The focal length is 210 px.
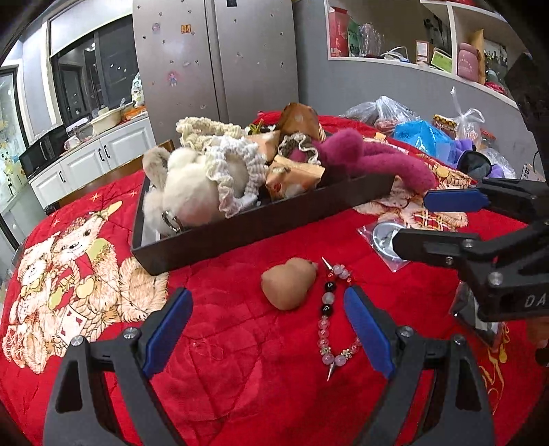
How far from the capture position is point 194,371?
0.12 metres

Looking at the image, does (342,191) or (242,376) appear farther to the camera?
(342,191)

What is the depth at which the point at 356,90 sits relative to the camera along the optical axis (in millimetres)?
771

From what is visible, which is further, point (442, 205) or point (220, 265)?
point (220, 265)

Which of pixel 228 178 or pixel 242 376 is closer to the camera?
pixel 242 376

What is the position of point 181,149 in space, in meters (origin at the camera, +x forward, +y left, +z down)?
(0.179, 0.083, -0.077)

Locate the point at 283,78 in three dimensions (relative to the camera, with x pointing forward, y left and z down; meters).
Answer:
(1.004, -0.087, -0.893)

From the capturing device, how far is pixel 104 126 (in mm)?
1080

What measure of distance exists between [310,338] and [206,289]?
0.09 metres

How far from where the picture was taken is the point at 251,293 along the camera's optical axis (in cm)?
16.2

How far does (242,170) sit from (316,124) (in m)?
0.10

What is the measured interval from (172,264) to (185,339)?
0.07 m

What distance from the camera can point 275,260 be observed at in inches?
7.32

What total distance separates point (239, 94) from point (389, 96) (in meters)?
0.78

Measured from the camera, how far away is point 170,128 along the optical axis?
3.181 feet

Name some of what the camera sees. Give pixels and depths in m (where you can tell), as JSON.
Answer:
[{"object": "magenta plush", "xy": [388, 159], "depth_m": 0.204}, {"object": "brown gourd", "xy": [288, 287], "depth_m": 0.140}, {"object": "dark tray", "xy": [260, 226], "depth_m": 0.194}, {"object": "fridge", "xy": [216, 57], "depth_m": 0.804}, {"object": "beaded string", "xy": [327, 308]}]

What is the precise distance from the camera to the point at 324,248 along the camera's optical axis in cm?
19.1

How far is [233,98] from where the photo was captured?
997 millimetres
